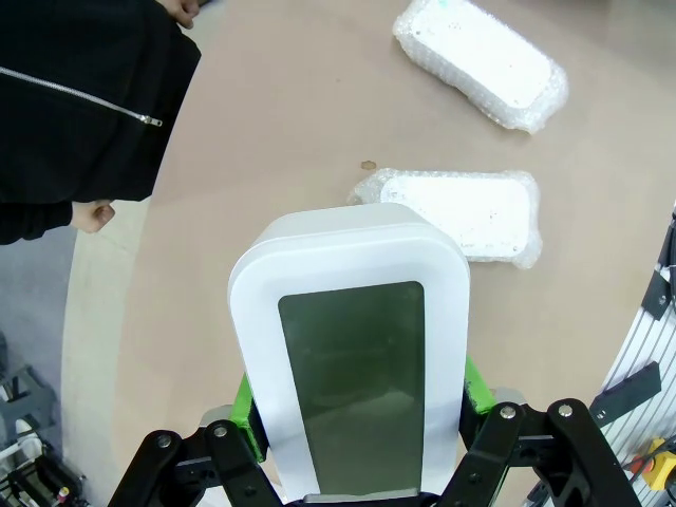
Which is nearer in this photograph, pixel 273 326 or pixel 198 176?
pixel 273 326

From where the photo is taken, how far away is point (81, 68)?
1.110ft

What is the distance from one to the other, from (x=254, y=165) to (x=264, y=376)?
0.34 metres

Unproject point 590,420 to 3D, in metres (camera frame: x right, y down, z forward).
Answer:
(0.074, 0.047, 0.087)

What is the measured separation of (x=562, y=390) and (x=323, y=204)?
348 millimetres

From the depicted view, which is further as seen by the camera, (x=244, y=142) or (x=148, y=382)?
(x=148, y=382)

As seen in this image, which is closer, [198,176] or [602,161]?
[602,161]

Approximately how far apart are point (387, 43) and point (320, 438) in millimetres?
385

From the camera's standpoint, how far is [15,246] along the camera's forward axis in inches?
65.84

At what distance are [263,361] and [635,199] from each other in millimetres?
432

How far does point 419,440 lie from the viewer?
0.12 meters

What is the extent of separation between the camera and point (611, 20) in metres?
0.30

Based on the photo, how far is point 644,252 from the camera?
33.6 centimetres

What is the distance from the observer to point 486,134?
0.36 meters

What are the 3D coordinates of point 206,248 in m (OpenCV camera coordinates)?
(-0.153, -0.011, 0.431)

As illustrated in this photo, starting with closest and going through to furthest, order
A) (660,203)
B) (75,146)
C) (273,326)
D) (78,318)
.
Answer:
(273,326) → (660,203) → (75,146) → (78,318)

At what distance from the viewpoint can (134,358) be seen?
18.71 inches

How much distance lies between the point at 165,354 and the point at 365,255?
453mm

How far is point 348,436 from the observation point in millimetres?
118

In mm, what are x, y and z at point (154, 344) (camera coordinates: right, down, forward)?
(-244, 116, 464)

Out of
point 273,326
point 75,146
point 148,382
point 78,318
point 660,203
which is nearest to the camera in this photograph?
point 273,326

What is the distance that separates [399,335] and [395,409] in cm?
2.8

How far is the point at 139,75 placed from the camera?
42.6cm
